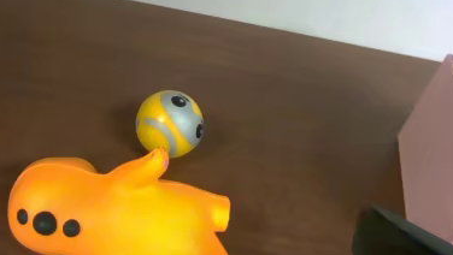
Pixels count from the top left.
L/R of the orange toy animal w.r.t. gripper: Left.
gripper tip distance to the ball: 21.1 centimetres.
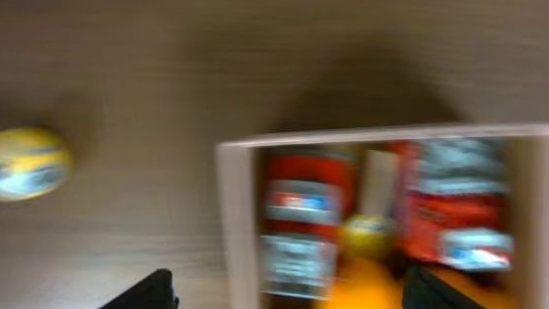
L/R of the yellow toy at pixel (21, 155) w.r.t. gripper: Left.
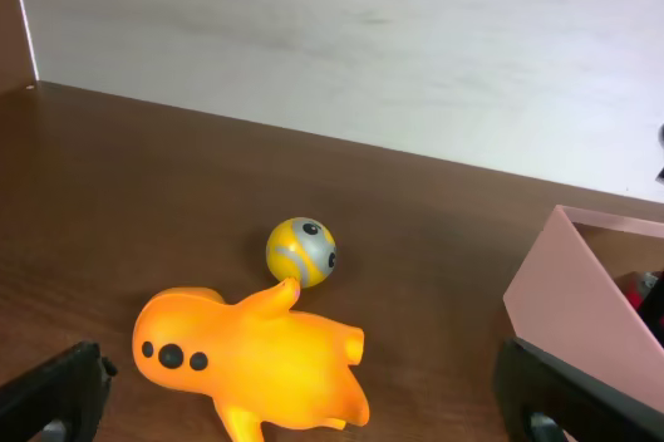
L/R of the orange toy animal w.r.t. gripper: Left.
